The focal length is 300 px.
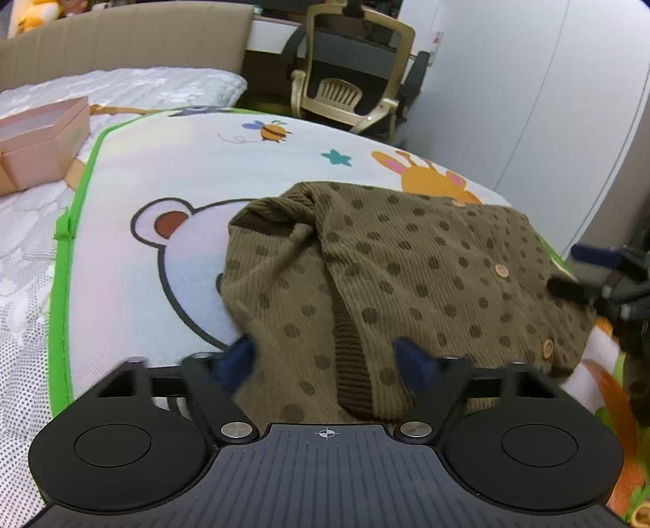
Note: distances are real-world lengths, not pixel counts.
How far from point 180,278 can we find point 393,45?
1.331 m

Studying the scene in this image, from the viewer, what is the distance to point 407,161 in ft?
1.452

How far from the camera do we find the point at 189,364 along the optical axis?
0.088 m

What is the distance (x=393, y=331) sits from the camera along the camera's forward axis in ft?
0.473

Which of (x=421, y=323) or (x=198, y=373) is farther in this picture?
(x=421, y=323)

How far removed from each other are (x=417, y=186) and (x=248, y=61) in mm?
1384

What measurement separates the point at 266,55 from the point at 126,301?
5.024ft

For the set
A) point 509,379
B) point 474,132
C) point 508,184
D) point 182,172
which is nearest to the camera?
point 509,379

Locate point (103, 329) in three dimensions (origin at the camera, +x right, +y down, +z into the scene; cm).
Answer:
(-11.1, 3.0, 12.2)

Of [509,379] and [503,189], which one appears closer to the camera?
[509,379]

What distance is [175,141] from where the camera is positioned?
0.293 meters

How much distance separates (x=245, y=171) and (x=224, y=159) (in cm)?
3.1

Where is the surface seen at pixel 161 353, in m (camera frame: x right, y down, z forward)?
(-0.081, 0.042, 0.132)

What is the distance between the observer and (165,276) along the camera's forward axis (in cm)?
16.8

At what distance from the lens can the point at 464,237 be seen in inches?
8.62

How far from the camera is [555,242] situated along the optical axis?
0.717m

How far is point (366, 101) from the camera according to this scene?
111.4 centimetres

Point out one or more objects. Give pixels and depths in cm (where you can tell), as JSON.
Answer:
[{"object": "pink box", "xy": [41, 142]}, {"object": "beige office chair", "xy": [349, 69], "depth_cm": 113.7}, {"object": "olive polka-dot cardigan", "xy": [402, 268], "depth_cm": 17.5}, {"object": "cartoon play mat", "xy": [171, 163], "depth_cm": 25.7}]
